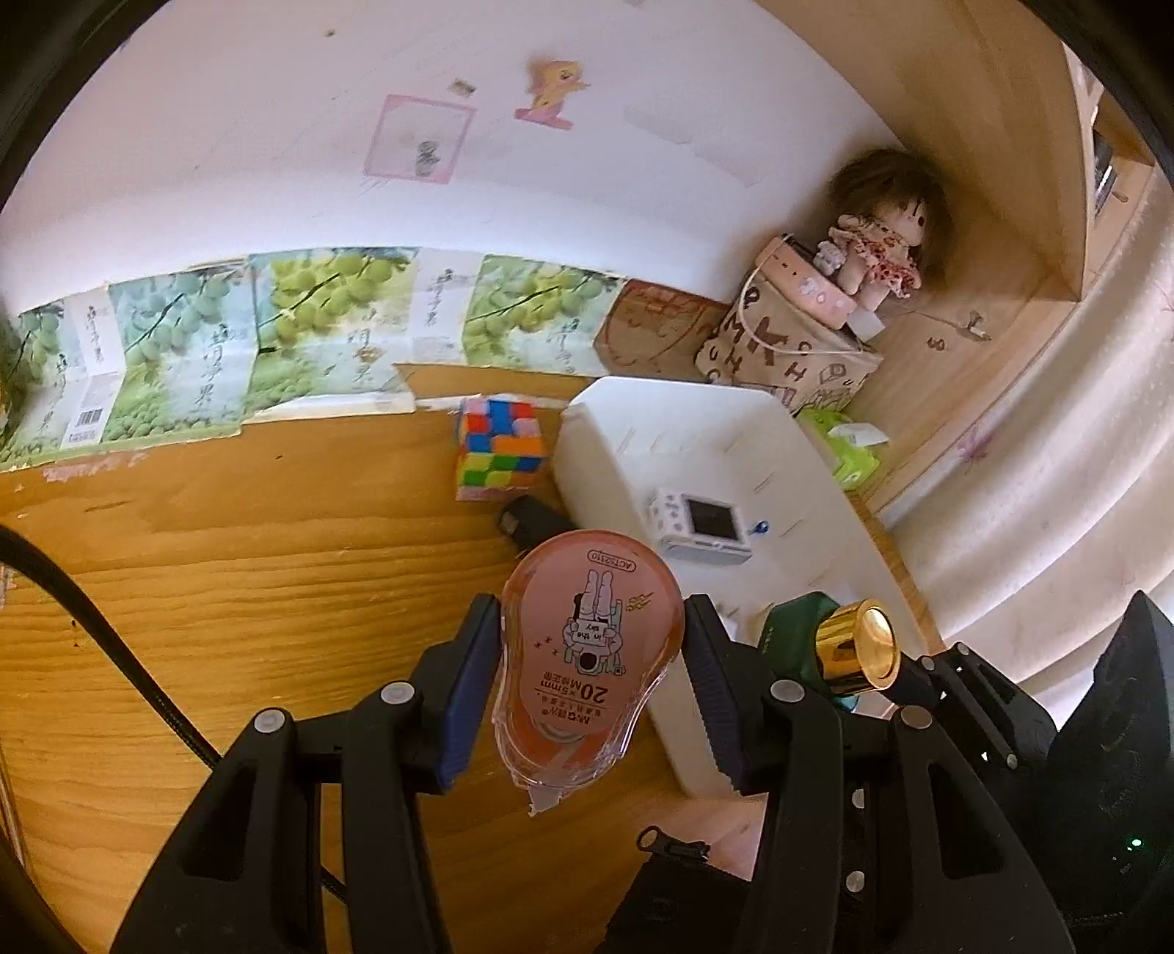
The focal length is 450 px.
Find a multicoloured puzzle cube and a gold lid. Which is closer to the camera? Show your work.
Multicoloured puzzle cube: pixel (499, 459), depth ≈ 30.2 cm
Gold lid: pixel (858, 654), depth ≈ 10.9 cm
Comparison: 10.9 < 30.2
Closer: gold lid
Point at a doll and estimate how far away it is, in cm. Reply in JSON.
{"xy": [890, 236], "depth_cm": 38.6}
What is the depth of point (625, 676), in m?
0.104
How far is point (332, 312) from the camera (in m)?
0.345
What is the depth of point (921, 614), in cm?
47.9
